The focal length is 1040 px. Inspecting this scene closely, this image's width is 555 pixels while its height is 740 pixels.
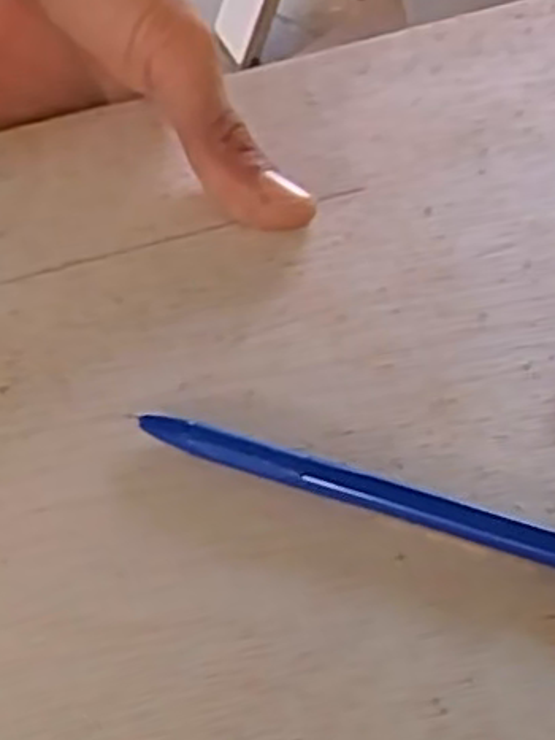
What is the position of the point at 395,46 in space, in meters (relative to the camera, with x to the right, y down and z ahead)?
(0.040, -0.108, 0.360)

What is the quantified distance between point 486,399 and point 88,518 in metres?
0.101

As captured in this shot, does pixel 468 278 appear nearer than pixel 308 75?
Yes

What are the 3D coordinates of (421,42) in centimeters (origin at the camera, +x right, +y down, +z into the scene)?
(4.8, -10.9, 35.9)

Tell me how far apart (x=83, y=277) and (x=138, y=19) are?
74mm

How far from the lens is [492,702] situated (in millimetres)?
200

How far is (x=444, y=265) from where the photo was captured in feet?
0.941

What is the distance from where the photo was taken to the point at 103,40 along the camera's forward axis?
311 mm

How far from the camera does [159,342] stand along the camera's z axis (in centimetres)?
28.3

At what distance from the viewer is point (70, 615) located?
229 millimetres

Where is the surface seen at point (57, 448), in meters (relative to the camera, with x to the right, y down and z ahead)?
(-0.055, 0.020, 0.263)

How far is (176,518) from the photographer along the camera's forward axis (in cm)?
24.3

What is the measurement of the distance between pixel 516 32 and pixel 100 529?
224 millimetres

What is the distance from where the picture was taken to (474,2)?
1.141 metres

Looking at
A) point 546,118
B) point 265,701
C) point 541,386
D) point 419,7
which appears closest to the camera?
point 265,701

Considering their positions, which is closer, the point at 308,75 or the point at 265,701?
the point at 265,701

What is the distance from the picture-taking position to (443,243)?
293 mm

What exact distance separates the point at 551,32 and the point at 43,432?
0.709 ft

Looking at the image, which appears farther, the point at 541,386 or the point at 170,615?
the point at 541,386

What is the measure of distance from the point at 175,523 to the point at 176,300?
2.91 inches

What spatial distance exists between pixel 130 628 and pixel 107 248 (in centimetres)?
13.0

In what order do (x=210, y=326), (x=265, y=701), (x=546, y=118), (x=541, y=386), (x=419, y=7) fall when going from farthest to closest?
(x=419, y=7) > (x=546, y=118) > (x=210, y=326) > (x=541, y=386) > (x=265, y=701)

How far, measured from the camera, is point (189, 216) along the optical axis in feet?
1.035
